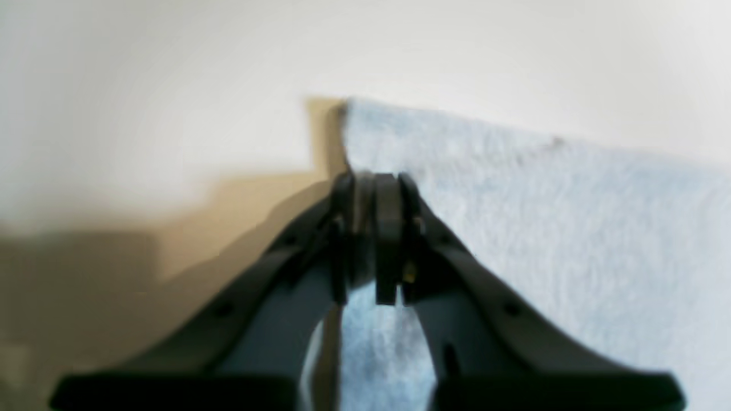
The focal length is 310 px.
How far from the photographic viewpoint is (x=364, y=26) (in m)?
0.12

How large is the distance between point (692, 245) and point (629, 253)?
0.04m

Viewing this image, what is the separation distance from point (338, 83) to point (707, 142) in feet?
0.66

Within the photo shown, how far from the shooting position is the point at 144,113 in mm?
106

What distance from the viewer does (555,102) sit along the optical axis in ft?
0.47

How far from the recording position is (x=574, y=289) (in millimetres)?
145

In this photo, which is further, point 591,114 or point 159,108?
point 591,114

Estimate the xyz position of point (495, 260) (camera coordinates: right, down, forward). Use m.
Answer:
(0.054, 0.023, 0.136)

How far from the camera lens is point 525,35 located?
5.59 inches

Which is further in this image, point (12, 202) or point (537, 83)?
point (537, 83)

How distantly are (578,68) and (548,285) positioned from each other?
0.10 m

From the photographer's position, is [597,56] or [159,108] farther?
[597,56]

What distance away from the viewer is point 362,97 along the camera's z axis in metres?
0.12

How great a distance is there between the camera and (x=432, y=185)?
5.06 inches

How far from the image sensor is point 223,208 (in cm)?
11.1

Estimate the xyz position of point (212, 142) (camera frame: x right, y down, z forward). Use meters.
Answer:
(-0.057, -0.024, 0.111)

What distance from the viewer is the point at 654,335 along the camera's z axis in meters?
0.15

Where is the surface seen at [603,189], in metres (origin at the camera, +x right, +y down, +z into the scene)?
(0.112, -0.009, 0.149)

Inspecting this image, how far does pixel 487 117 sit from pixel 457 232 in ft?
0.17

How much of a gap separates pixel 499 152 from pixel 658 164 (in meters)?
0.09

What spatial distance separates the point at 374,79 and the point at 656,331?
0.19 meters
